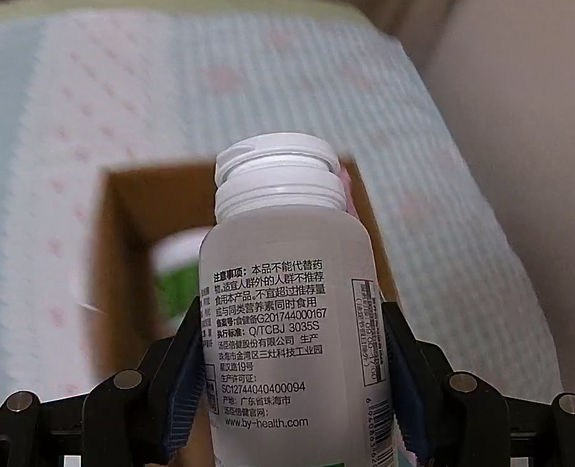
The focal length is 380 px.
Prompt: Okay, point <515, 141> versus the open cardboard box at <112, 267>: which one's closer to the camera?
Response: The open cardboard box at <112, 267>, it seems.

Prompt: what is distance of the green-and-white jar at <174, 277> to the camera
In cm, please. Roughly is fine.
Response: Close to 25 cm.

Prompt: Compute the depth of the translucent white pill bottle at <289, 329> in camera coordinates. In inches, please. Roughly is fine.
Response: That's 3 in.

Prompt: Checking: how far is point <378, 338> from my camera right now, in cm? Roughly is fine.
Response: Point <378, 338> sits about 9 cm away.

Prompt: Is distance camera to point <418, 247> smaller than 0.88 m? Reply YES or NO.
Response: YES

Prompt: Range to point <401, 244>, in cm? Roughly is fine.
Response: Depth: 38 cm.

